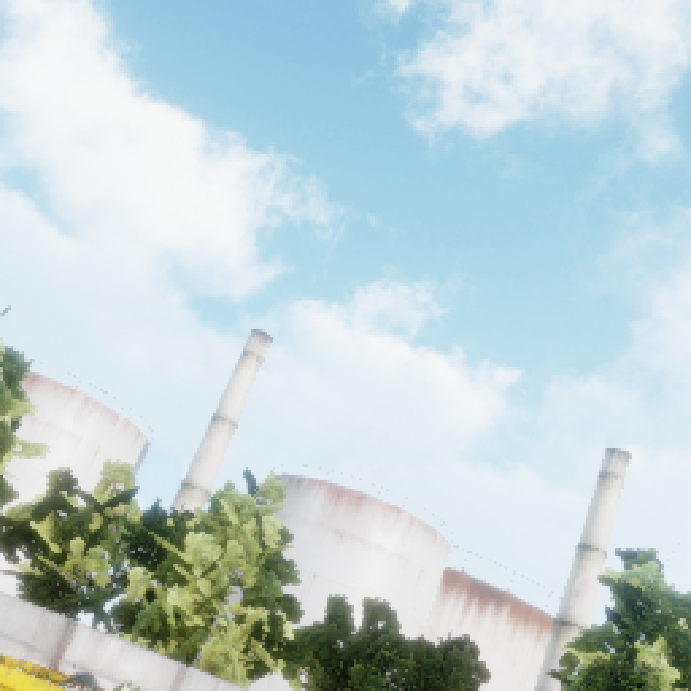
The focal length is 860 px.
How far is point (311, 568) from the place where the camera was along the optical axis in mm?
50184

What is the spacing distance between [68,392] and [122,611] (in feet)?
114

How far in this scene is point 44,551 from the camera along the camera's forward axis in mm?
25097

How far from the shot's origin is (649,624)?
76.4ft

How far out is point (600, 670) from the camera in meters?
22.7

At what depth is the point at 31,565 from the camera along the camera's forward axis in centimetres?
2416

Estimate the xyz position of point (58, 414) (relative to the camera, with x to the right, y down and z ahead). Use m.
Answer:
(-18.32, 4.65, 53.43)

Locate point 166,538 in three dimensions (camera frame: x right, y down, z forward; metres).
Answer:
(-5.62, 6.12, 25.99)

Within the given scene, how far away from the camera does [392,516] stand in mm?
52003

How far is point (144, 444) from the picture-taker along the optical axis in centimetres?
5869

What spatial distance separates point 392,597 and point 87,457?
21184mm

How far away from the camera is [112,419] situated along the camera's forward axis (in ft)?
182

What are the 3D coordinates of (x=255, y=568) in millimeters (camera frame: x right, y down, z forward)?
(-2495, 6135, 22706)

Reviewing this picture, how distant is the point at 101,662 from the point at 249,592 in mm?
4695

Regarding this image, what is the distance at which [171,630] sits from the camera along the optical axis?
23082 millimetres
